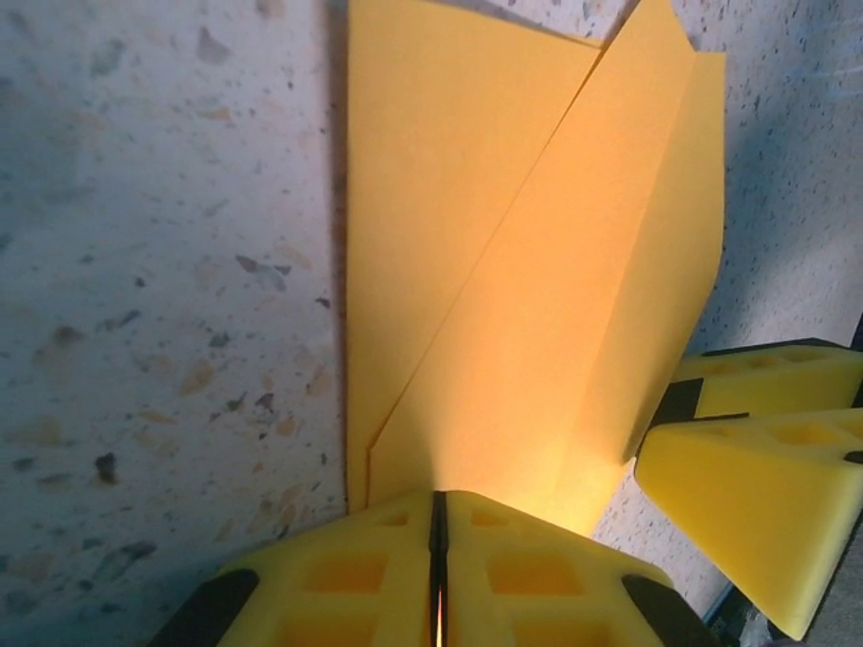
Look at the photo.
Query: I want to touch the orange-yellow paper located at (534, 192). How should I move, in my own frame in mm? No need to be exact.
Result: 16 millimeters right, 52 millimeters up and 21 millimeters forward
